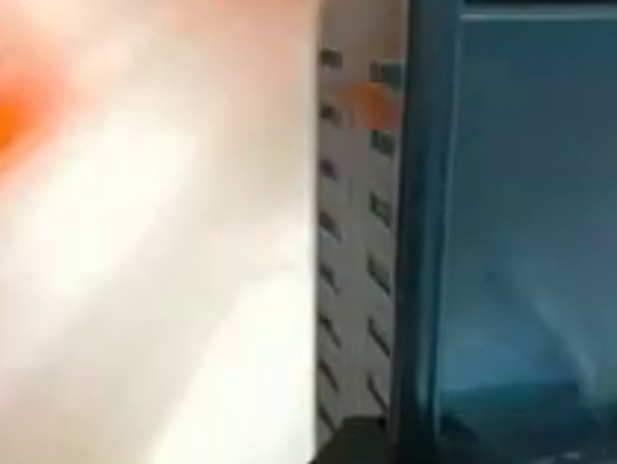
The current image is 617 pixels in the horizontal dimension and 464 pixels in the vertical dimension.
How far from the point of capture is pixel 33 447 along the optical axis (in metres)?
0.27

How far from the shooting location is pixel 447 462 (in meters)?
0.09

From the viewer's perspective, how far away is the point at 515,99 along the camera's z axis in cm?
18.3

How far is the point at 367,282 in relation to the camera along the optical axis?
11.0 cm

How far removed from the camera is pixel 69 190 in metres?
0.30

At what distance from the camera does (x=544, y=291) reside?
19.2 cm

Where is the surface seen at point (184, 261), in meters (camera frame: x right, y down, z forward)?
(-0.042, 0.010, 0.320)

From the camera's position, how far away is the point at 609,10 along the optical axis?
7.37 inches

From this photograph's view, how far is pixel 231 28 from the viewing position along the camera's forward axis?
36.9 cm

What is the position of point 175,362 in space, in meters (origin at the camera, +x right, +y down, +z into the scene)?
(-0.043, 0.042, 0.305)

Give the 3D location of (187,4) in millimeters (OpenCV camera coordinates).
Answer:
(-45, -84, 360)

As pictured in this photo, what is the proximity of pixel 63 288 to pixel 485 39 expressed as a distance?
0.16 meters

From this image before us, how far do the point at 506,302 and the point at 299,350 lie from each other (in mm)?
155

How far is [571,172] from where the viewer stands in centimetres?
19.0
